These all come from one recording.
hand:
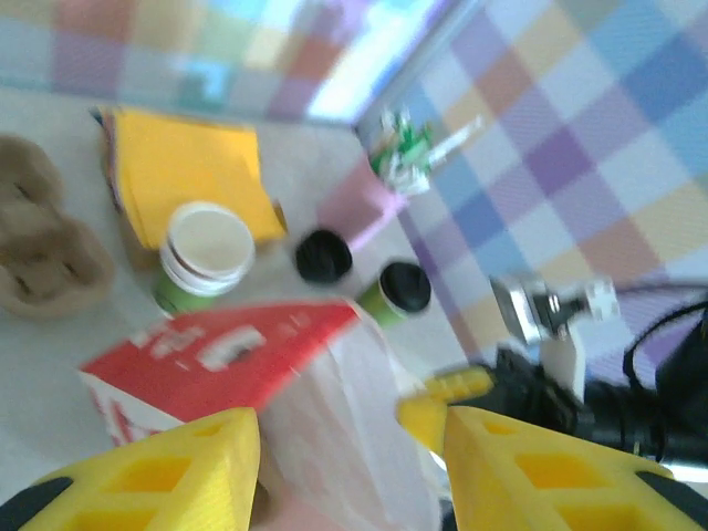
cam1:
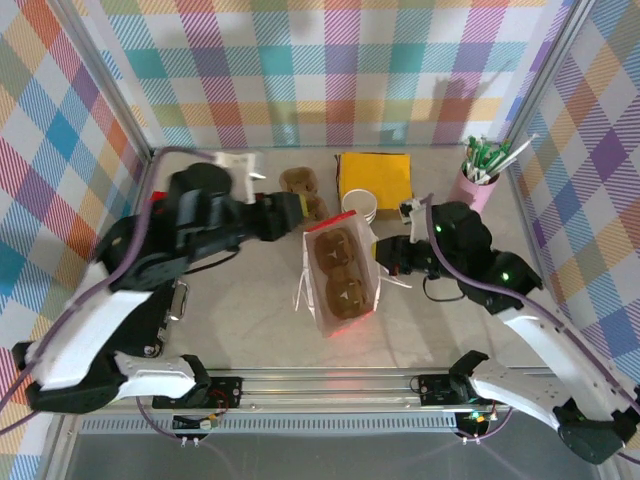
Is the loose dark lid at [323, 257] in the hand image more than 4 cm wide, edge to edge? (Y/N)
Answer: Y
